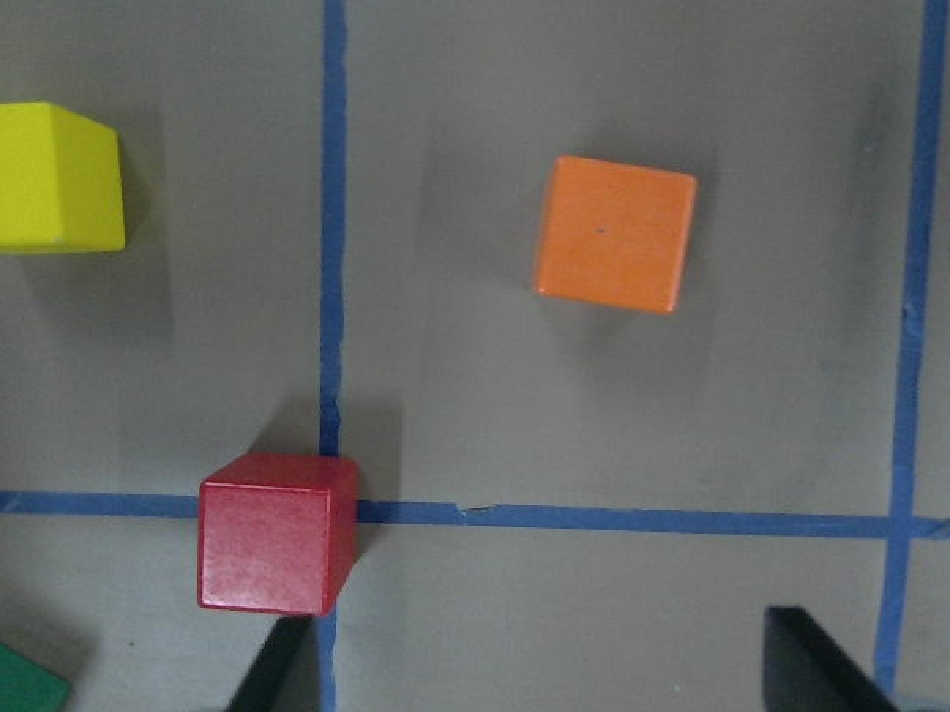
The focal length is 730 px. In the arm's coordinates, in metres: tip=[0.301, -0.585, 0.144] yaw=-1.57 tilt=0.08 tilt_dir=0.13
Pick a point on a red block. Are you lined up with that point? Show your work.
Red block: at (276, 548)
Spot straight below the gripper: (514, 485)
Gap right in the image ≈ -0.088 m
Gap up in the image ≈ -0.011 m
Image right, in the arm's axes = (cos(yaw), sin(yaw)) = (cos(-1.57), sin(-1.57)) = (0.001, -1.000)
Image up, in the arm's axes = (-sin(yaw), cos(yaw)) = (1.000, 0.001)
Move = gap right × image right + gap up × image up = -0.088 × (0.001, -1.000) + (-0.011) × (1.000, 0.001) = (-0.011, 0.088) m
Target = tip + move = (0.301, -0.585) + (-0.011, 0.088) = (0.290, -0.497) m
Length of the move = √((-0.011)² + 0.088²) = 0.089 m
Lined up (within 0.02 m)? 0.089 ≥ 0.02, so no
